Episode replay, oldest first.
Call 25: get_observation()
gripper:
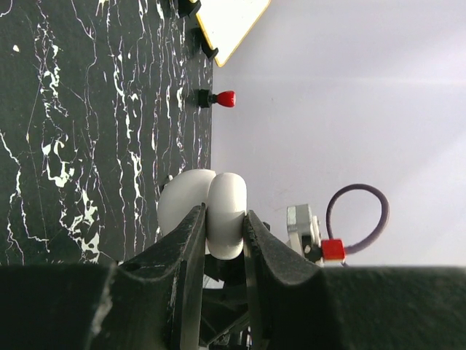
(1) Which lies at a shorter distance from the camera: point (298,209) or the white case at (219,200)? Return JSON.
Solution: {"answer": "white case at (219,200)"}
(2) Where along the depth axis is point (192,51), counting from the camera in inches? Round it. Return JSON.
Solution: {"answer_in": 22}
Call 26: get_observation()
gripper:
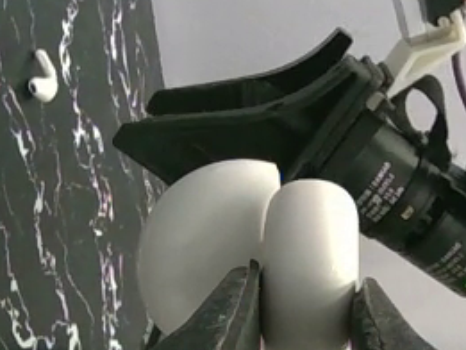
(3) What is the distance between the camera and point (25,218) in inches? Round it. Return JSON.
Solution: {"answer_in": 16}
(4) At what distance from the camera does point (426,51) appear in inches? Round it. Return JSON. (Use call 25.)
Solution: {"answer_in": 26}
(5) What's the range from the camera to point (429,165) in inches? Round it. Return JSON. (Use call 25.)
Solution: {"answer_in": 27}
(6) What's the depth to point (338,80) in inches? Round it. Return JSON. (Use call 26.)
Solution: {"answer_in": 12}
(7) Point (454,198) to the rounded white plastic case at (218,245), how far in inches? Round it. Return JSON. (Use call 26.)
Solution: {"answer_in": 9}
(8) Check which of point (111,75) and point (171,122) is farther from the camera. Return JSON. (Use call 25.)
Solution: {"answer": "point (171,122)"}
